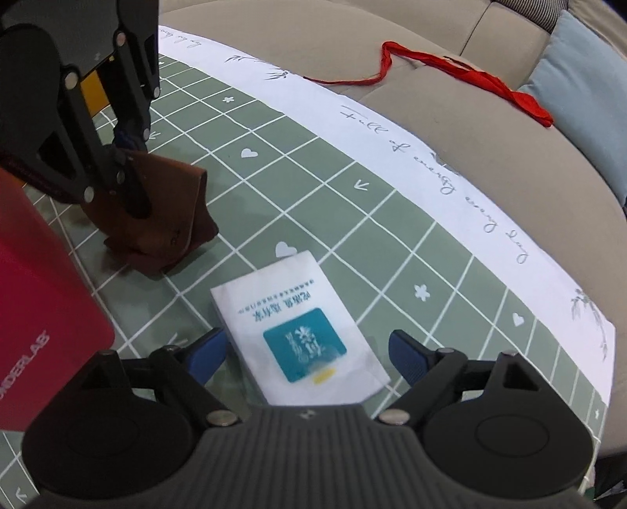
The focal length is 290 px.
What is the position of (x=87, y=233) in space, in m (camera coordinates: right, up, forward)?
(-0.177, 0.025, 0.186)

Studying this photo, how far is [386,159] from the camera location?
0.911 ft

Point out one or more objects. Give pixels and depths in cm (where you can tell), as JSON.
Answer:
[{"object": "blue cushion", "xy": [580, 86]}, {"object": "tissue pack", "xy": [298, 329], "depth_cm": 16.4}, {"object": "beige sofa", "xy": [451, 94], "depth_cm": 40.3}, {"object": "pink-red box", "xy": [35, 305]}, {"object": "red ribbon", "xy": [463, 74], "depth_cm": 42.1}]

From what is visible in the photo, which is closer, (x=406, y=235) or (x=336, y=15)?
(x=406, y=235)

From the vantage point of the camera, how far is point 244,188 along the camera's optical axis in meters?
0.23

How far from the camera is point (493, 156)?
1.127 feet

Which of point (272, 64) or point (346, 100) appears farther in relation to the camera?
point (272, 64)

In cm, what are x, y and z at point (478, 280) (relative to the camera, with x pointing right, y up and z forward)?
(14.8, -1.4, 22.6)

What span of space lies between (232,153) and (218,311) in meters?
0.15

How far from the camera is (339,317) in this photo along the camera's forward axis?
0.569 ft

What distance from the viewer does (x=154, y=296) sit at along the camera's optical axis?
0.575 feet

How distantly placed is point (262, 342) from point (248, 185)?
0.13 meters

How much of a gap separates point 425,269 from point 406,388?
0.313 feet

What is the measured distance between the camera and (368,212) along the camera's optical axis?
0.24 m

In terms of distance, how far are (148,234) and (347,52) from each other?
485 mm

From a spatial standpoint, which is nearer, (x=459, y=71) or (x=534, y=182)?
(x=534, y=182)

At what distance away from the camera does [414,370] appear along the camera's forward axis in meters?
0.10

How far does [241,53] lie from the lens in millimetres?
368
